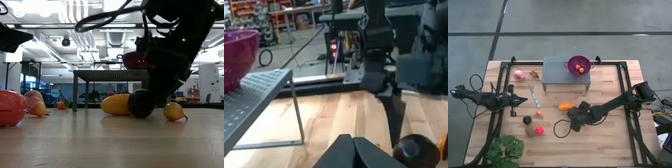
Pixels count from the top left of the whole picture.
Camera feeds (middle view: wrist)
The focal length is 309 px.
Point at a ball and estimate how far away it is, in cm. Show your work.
Position in the image: (417, 154)
Endpoints: (401, 139), (435, 166)
Size in the image = √((435 − 401)² + (166 − 139)²) = 43 px
True size ≈ 5.1 cm
Distance = focal length × true size / size in the image = 309 × 5.1 / 43 = 36.6 cm
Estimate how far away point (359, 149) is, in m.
0.094
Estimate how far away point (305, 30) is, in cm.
452.5
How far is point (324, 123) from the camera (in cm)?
59.1
